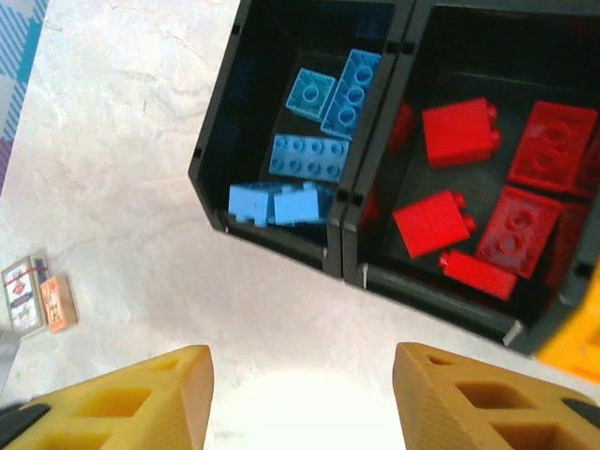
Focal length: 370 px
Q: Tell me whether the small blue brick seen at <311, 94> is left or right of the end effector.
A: right
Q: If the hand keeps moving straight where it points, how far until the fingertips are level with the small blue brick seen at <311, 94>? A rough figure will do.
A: Roughly 24 centimetres ahead of the tips.
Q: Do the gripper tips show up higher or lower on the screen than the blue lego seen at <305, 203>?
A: The gripper tips are lower in the image.
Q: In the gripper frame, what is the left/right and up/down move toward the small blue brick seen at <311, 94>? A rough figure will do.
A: Move the gripper 1 centimetre to the right and 4 centimetres up.
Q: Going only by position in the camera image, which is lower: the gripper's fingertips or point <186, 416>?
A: Point <186, 416> is lower in the camera image.
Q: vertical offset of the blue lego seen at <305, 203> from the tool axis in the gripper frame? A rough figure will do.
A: For the arm to point straight at the blue lego seen at <305, 203>, its up/down shift in the gripper's frame is 2 centimetres down.
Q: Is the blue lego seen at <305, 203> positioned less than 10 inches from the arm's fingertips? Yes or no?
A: Yes
